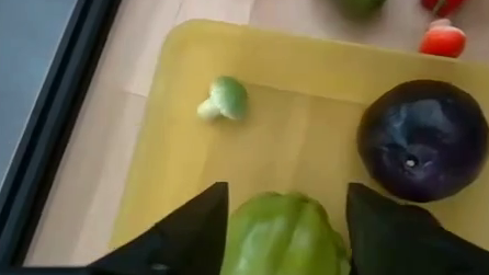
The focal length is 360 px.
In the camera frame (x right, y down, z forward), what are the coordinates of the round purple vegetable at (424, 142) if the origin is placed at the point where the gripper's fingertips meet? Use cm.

(7.4, -1.5, 6.9)

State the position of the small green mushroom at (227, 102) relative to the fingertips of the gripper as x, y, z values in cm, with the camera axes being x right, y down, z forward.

(-3.0, -4.0, 12.0)

